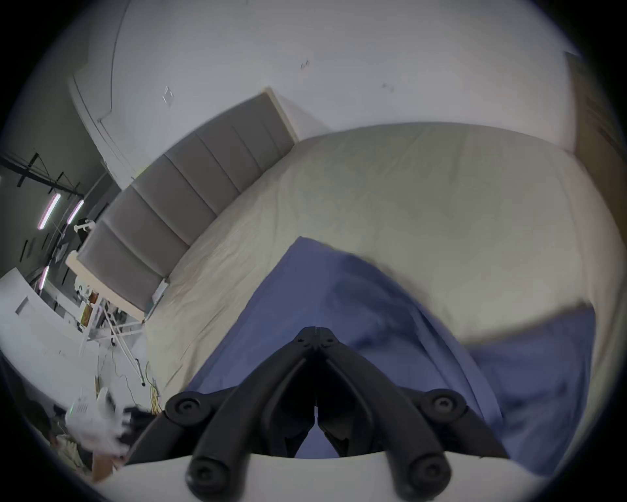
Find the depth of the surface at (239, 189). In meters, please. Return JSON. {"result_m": 0.728}
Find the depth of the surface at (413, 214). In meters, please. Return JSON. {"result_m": 0.300}
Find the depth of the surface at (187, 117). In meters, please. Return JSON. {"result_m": 1.162}
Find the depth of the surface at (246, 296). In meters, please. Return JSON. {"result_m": 0.338}
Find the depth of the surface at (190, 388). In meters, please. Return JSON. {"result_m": 0.236}
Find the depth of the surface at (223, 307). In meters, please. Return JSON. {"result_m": 0.343}
